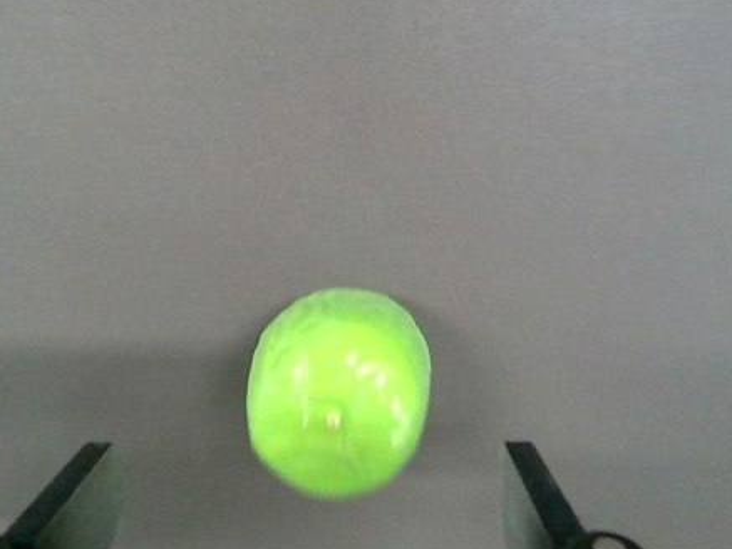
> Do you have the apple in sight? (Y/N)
Y
